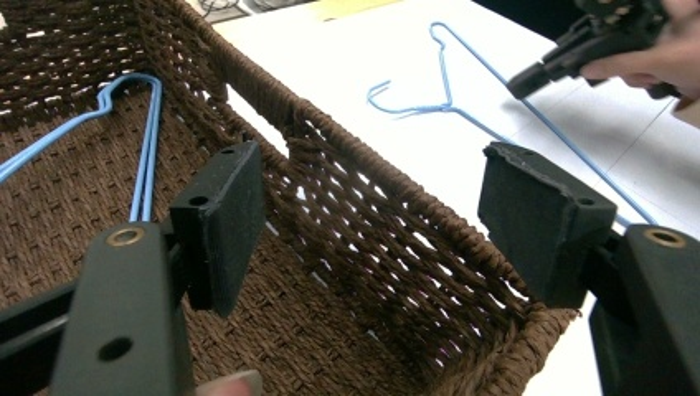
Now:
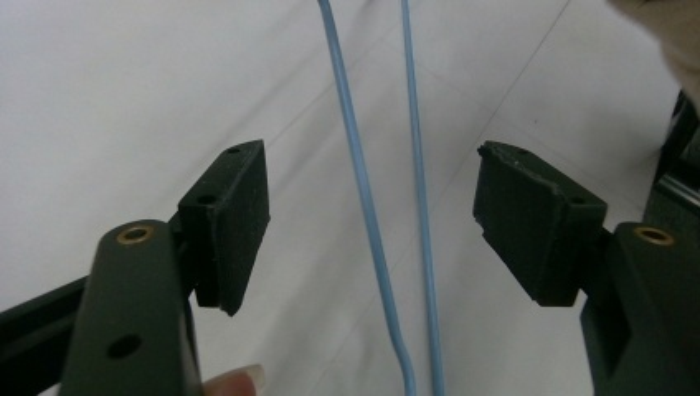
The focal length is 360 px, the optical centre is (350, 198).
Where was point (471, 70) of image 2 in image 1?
[587, 149]
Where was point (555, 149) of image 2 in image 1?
[649, 200]
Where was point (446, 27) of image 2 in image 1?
[568, 124]
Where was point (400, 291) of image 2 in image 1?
hidden
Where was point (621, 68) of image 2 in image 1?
[697, 164]
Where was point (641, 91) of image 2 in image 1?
out of view
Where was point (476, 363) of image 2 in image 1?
hidden
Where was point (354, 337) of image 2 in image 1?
hidden
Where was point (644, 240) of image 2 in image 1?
on the gripper
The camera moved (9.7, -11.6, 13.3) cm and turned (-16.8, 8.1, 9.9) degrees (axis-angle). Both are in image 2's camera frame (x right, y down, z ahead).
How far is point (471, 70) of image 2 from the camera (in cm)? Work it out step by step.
Match in image 1: (587, 149)
Lens distortion: small
With the camera's turn undone = (587, 149) rotated by (16.8, -8.1, -9.9) degrees = (518, 4)
Shift in y = 4 - 70 = -66 px
Pixels from centre = 4 - 198 = -194 px
Depth = (focal length * move down - pixels from centre * move ahead) / shift = (360 * (-11.6) - (-194) * 13.3) / (-66) = (-4176 - (-2580.2)) / (-66) = -1595.8 / (-66) = 24.2 cm
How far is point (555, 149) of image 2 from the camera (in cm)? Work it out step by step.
Match in image 1: (649, 200)
Lens distortion: small
With the camera's turn undone = (649, 200) rotated by (16.8, -8.1, -9.9) degrees = (573, 51)
Shift in y = 51 - 149 = -98 px
Pixels from centre = 51 - 198 = -147 px
Depth = (focal length * move down - pixels from centre * move ahead) / shift = (360 * (-11.6) - (-147) * 13.3) / (-98) = (-4176 - (-1955.1)) / (-98) = -2220.9 / (-98) = 22.7 cm
